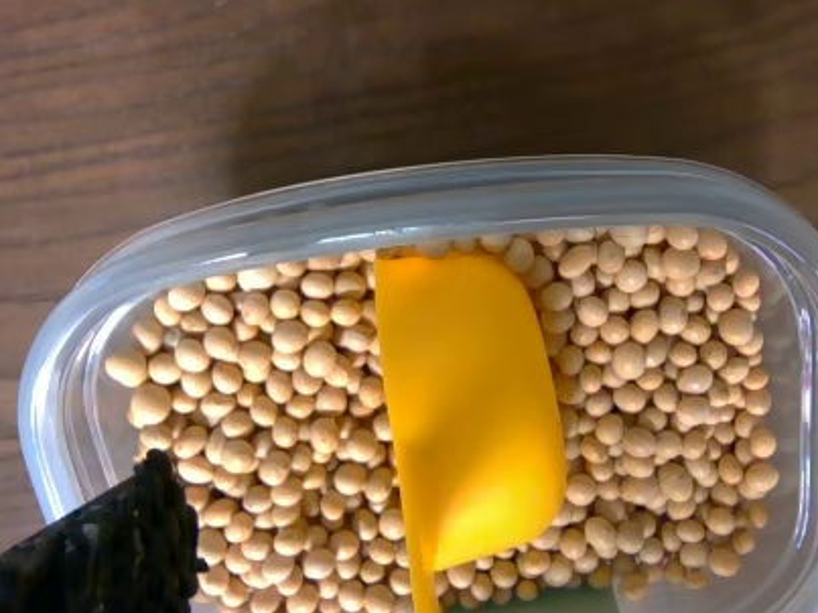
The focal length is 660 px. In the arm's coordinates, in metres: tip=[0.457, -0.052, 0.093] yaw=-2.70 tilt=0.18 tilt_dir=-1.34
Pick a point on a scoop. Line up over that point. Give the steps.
Scoop: pixel (465, 360)
Going straight down, the gripper lands at: (490, 393)
Error right in the image ≈ -0.005 m
Error up in the image ≈ 0.007 m
Image right, in the arm's axes = (cos(yaw), sin(yaw)) = (cos(-2.70), sin(-2.70)) = (-0.904, -0.427)
Image up, in the arm's axes = (-sin(yaw), cos(yaw)) = (0.427, -0.904)
Move = error right × image right + error up × image up = -0.005 × (-0.904, -0.427) + 0.007 × (0.427, -0.904) = (0.008, -0.004) m
New position = tip + move = (0.457, -0.052) + (0.008, -0.004) = (0.465, -0.056) m
Length of the move = √(0.008² + (-0.004)²) = 0.009 m
Lined up before moving (within 0.02 m)? 0.009 < 0.02, so yes
